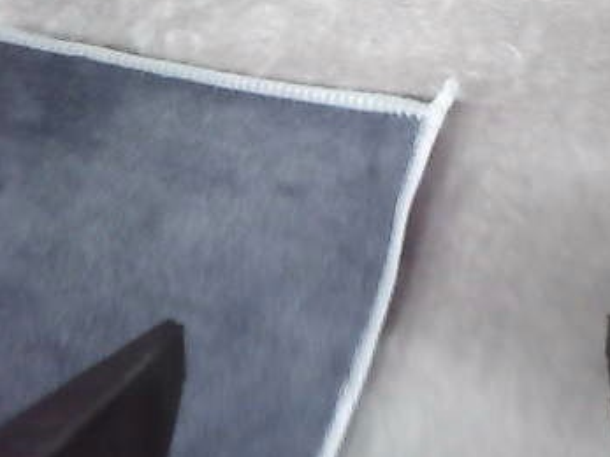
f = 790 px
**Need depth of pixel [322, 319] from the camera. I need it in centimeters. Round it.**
27 cm

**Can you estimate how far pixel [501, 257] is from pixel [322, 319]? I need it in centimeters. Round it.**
6 cm

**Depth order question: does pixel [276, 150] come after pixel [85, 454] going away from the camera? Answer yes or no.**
yes

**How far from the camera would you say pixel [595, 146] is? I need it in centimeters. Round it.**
25 cm

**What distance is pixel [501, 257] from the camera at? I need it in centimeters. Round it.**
25 cm

